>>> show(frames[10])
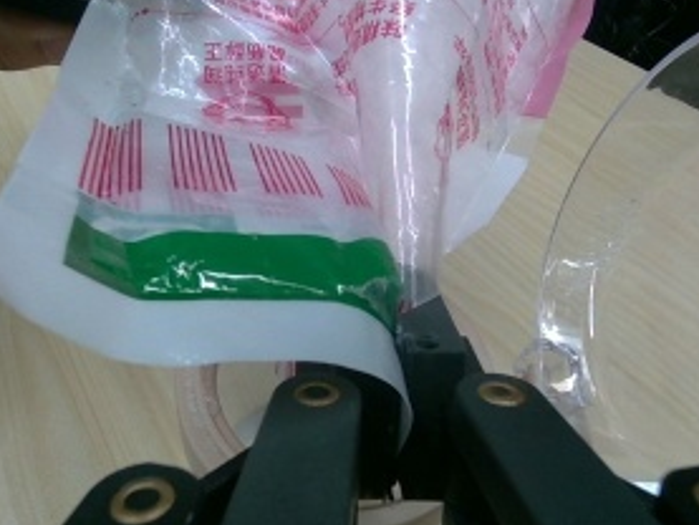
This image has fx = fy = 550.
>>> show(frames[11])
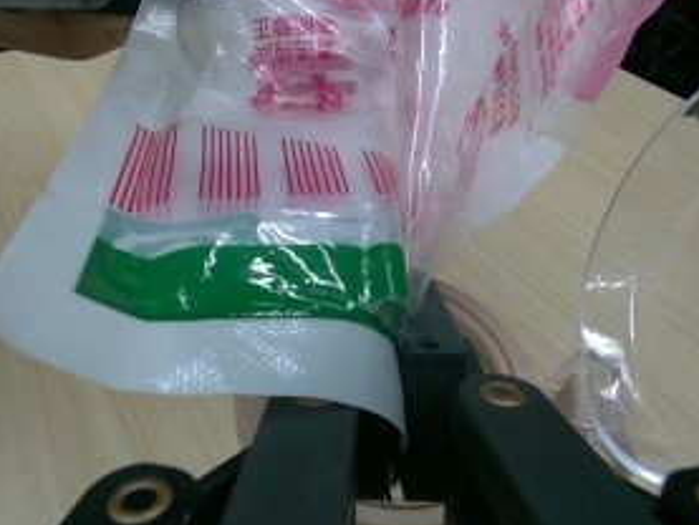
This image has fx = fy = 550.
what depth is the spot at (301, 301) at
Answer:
0.079 m.
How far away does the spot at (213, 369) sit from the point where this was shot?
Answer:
0.073 m.
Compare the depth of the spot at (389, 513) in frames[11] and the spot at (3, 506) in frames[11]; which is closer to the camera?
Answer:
The spot at (389, 513) in frames[11].
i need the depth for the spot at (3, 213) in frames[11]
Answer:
0.307 m.
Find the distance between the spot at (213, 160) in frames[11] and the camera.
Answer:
0.088 m.
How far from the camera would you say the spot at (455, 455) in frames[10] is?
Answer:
0.077 m.
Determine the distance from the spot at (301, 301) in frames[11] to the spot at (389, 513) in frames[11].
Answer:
0.064 m.
